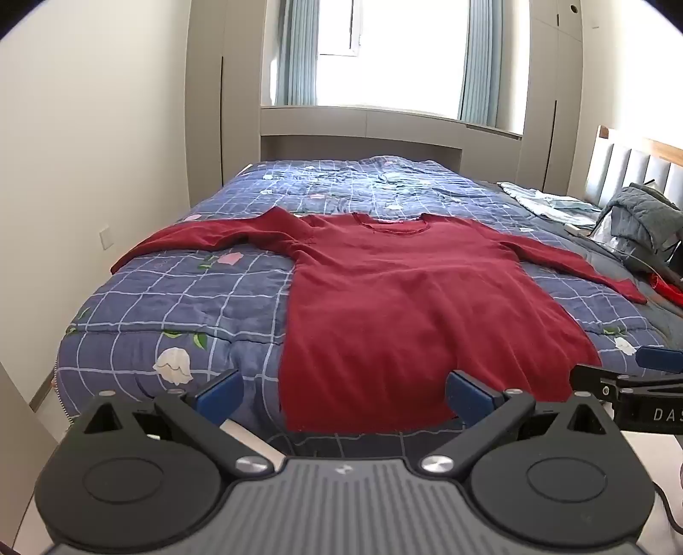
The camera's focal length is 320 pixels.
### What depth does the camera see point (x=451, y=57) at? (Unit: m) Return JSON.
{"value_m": 1.95}

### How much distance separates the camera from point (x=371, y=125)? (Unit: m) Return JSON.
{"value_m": 1.84}

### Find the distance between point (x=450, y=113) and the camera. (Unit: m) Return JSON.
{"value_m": 2.19}

